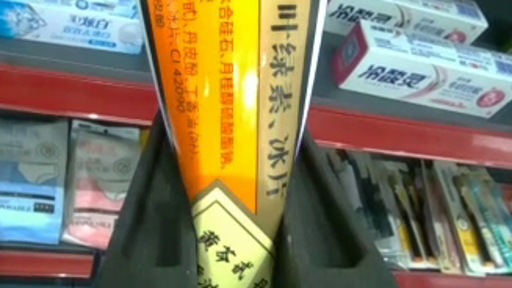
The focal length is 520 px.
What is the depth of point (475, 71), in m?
0.503
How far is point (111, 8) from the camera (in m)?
0.435
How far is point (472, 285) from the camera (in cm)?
98.5
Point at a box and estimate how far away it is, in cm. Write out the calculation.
Pixel: (400, 66)
Opposite edges: (424, 103), (437, 39)
Span in the image = sqrt((437 - 424)**2 + (103 - 39)**2) = 65 px
Actual span ~ 6.6 cm
Depth = focal length * actual span / span in the image = 520 * 6.6 / 65 = 52.8 cm
